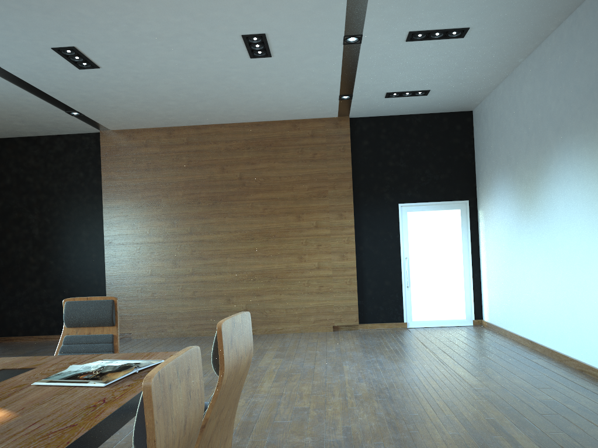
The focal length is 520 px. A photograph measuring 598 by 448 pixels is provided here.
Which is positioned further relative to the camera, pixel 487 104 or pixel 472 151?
pixel 472 151

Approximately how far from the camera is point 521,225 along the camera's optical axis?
6.95 metres

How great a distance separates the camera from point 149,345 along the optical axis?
327 inches

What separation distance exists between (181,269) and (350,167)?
11.3 ft

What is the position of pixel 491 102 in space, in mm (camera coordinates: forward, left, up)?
(7960, -2961, 2232)

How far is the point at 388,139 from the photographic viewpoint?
9024 mm

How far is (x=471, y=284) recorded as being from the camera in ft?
29.2

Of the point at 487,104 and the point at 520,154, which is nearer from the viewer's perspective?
the point at 520,154

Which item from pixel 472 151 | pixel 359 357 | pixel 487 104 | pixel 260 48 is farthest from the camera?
pixel 472 151

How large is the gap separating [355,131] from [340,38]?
3425 millimetres

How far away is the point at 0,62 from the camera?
593cm

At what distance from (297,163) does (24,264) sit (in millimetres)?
5264

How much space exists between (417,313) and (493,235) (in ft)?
6.17

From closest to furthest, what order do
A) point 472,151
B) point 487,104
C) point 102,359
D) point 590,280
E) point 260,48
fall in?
point 102,359 < point 590,280 < point 260,48 < point 487,104 < point 472,151

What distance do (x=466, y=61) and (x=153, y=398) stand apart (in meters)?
6.59

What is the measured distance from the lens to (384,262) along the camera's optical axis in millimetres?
8999

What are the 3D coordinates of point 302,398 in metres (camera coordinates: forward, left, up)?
(4.86, -0.03, -1.42)

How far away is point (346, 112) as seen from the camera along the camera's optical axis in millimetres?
8709

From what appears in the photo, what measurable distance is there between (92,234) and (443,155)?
20.9 feet

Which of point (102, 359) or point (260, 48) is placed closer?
point (102, 359)

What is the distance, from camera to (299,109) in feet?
27.7

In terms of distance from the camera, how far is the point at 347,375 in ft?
18.6

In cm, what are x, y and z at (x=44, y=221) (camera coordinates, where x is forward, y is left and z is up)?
(934, 459, 48)
